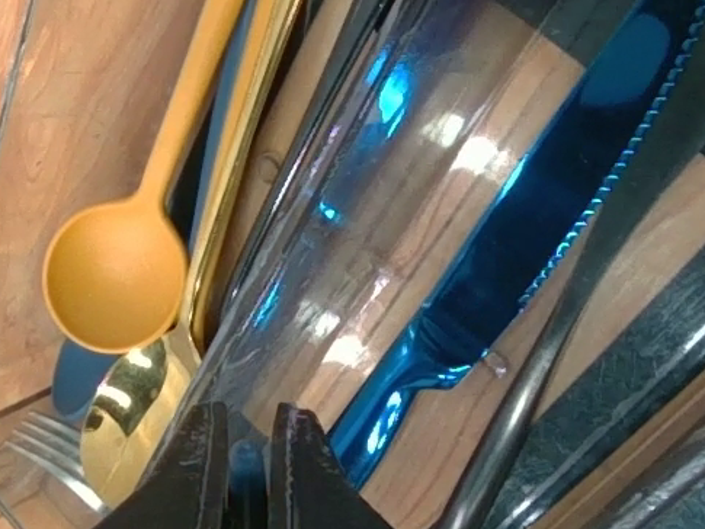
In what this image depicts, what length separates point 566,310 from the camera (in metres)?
0.219

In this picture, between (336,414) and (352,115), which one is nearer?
(352,115)

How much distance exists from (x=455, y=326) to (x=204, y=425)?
0.352ft

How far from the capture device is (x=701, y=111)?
19.2cm

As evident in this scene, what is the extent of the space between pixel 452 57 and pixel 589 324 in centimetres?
6.7

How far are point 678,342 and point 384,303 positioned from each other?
0.237 ft

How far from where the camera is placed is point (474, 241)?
0.740ft

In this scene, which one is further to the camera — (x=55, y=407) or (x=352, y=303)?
(x=55, y=407)

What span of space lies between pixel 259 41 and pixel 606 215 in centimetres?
9.1

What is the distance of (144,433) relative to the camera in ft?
0.822

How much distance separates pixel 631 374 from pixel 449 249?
50 mm

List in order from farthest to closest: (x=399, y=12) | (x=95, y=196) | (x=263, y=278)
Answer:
(x=95, y=196)
(x=263, y=278)
(x=399, y=12)

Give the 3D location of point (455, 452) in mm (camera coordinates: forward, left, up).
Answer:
(249, -26, -50)

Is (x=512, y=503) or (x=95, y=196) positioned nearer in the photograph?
(x=512, y=503)

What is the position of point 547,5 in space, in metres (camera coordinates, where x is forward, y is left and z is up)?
(0.203, -0.039, 0.053)

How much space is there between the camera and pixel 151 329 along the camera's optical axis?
0.262 m

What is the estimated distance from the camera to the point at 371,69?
0.528 feet

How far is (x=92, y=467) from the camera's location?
267 mm

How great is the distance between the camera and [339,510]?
0.102m

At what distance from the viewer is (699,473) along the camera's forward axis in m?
0.149

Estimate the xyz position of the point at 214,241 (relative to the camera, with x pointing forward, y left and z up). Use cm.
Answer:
(25.3, 3.8, 0.6)

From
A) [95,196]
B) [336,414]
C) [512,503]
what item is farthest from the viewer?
[95,196]

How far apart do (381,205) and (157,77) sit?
80 mm
